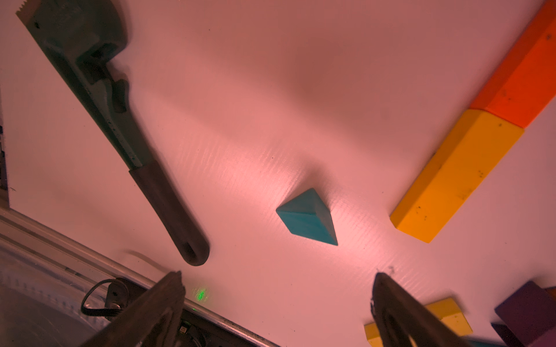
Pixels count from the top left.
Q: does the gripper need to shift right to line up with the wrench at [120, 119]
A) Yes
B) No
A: B
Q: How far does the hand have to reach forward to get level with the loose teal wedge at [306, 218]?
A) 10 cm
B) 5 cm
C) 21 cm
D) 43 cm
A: B
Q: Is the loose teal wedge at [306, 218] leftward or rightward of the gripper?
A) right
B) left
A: A
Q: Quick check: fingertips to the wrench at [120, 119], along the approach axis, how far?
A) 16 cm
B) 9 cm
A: B
